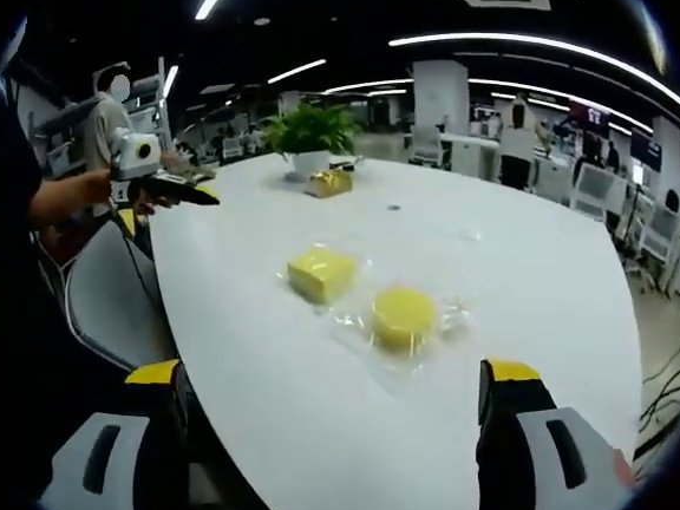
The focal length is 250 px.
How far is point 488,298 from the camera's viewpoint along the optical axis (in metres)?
0.33

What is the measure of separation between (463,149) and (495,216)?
8.511 ft

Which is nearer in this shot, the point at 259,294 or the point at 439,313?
the point at 439,313

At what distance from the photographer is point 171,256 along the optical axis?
1.710ft

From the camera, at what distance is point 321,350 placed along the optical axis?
28.6cm

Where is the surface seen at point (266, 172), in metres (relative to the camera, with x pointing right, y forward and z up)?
(-0.394, 1.251, 0.443)

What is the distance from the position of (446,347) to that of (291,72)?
18.476 ft

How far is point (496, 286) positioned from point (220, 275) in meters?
0.50

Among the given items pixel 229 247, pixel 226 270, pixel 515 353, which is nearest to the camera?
pixel 515 353

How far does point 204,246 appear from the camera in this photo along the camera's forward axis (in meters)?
0.55

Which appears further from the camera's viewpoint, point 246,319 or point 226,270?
point 226,270

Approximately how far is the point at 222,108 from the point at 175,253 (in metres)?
5.42

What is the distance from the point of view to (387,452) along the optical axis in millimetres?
172

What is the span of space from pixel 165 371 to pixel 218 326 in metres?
0.27

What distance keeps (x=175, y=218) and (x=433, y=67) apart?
553.4 centimetres

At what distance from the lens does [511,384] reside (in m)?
0.07

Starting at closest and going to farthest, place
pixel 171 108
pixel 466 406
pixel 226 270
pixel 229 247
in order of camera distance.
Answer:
pixel 466 406 < pixel 226 270 < pixel 229 247 < pixel 171 108

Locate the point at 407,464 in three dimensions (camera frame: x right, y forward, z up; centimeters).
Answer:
(6.3, 15.8, -18.7)

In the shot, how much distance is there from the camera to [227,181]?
47.53 inches

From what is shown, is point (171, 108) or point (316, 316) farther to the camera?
point (171, 108)

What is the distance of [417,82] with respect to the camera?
4266mm

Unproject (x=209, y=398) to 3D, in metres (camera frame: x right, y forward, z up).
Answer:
(-0.147, 0.221, -0.164)

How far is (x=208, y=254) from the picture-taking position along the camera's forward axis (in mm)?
514
